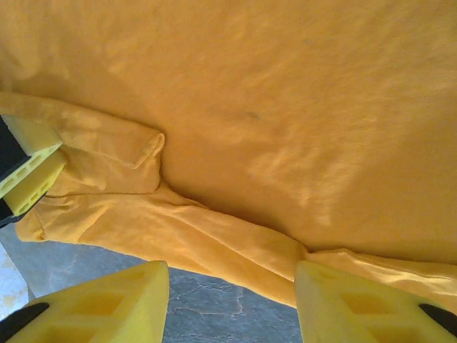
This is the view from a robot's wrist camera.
- gap between jaw tips and the hem seen at (x=214, y=243) (millimetres)? A rough figure will do. Use a full sentence.
- Right now, the hem seen at (x=214, y=243) is 134 millimeters from the gripper tips.
